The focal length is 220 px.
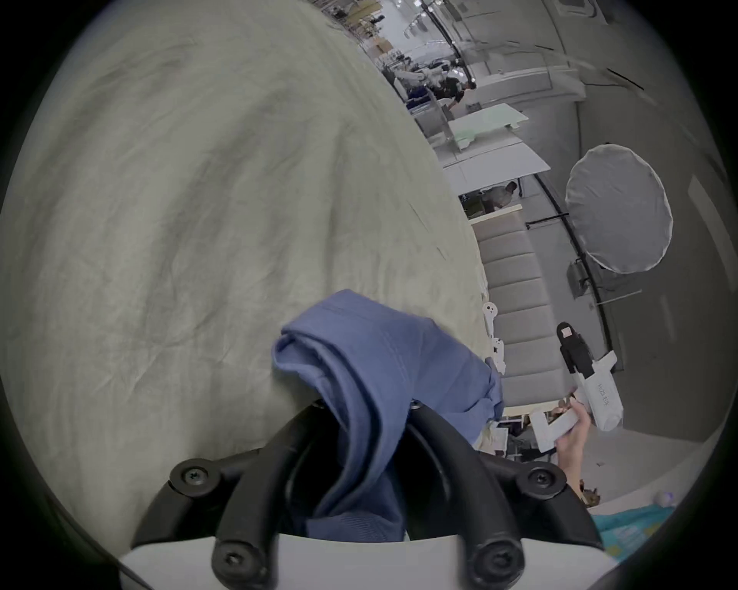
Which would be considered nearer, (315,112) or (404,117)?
(315,112)

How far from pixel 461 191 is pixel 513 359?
2.53 metres

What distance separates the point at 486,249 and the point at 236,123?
1.33 meters

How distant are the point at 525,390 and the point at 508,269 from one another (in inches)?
25.04

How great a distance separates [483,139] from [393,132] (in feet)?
13.17

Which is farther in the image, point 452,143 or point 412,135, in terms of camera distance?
point 452,143

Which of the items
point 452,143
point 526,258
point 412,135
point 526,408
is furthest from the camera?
point 452,143

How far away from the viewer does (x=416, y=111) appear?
3.08 metres

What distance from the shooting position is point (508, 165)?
2291 mm

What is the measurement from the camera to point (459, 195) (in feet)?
8.57

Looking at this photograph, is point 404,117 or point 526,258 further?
point 526,258

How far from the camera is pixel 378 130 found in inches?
11.67

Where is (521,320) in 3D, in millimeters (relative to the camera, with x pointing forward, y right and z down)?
(914, 756, 124)

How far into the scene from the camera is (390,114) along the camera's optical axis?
0.41 metres

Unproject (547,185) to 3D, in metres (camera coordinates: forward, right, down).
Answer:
(5.789, 6.765, -4.198)

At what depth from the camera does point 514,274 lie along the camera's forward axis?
3.308 ft

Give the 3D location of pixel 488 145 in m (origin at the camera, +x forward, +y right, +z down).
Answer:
(2.727, 1.987, -2.513)

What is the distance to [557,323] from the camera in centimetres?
80.6

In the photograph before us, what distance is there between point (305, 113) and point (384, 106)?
1.346ft

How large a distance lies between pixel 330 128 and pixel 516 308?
112.7 centimetres

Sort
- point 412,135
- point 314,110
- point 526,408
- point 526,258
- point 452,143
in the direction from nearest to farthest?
1. point 314,110
2. point 412,135
3. point 526,408
4. point 526,258
5. point 452,143

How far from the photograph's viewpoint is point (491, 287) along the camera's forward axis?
3.514ft

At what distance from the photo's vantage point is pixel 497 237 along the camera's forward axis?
113.2 cm
